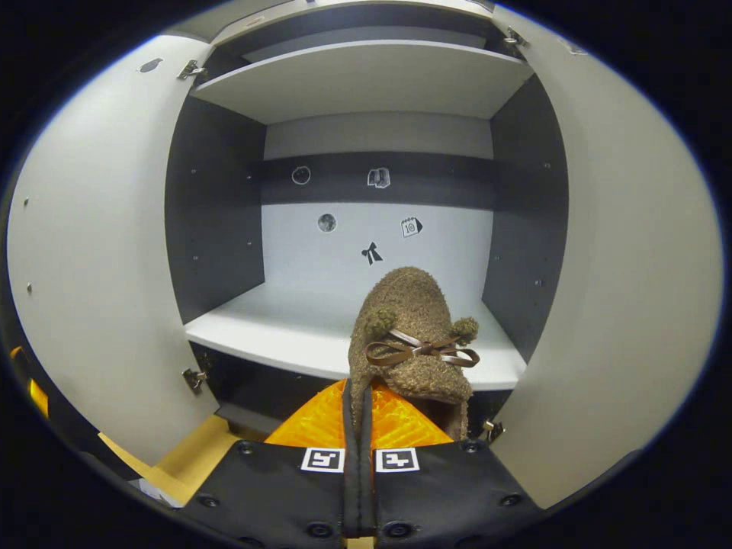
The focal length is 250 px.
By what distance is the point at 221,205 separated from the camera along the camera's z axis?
0.367 metres

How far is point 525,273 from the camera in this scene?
0.277 metres

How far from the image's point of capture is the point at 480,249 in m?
0.445

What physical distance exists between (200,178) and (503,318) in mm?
552

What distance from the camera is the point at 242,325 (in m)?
0.334

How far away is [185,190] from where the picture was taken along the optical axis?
27.3 centimetres

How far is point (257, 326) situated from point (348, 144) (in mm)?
418

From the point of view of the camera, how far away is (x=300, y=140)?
438mm

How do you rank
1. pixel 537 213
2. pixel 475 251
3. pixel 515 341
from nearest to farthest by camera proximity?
pixel 537 213, pixel 515 341, pixel 475 251

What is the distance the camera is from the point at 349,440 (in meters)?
0.075

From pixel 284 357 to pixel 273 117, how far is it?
0.526 metres

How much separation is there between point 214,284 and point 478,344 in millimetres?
440

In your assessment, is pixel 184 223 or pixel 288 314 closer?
pixel 184 223

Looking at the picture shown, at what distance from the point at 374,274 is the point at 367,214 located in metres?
0.139

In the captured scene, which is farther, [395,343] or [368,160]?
[368,160]

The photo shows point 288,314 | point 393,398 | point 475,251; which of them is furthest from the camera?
point 475,251

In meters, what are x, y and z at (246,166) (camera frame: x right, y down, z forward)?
(-0.243, -0.255, 0.415)

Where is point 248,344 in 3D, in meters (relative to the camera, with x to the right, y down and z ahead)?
(-0.155, 0.104, 0.284)

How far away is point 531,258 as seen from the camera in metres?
0.264

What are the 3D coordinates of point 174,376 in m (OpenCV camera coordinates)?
(-0.286, 0.172, 0.250)

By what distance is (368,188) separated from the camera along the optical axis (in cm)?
44.9

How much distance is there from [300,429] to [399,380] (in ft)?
0.205
